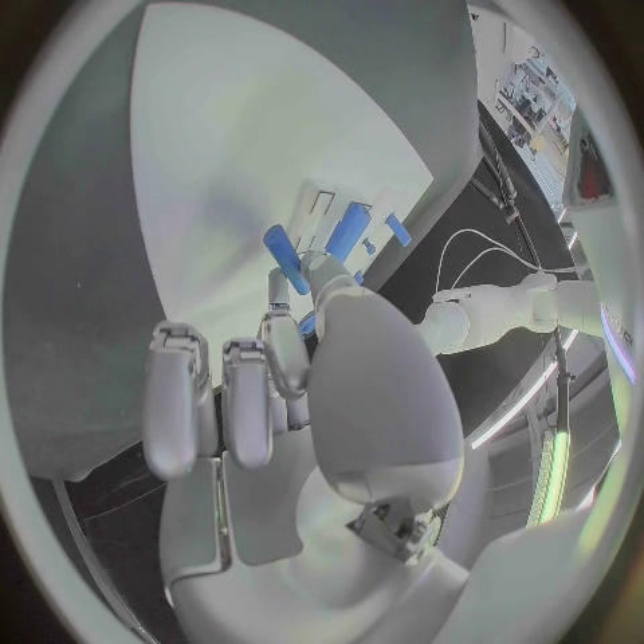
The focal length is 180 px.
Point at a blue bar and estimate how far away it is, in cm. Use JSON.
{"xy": [356, 218], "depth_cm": 15.0}
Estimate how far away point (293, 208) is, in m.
0.132
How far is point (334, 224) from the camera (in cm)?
16.1
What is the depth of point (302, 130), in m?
0.086
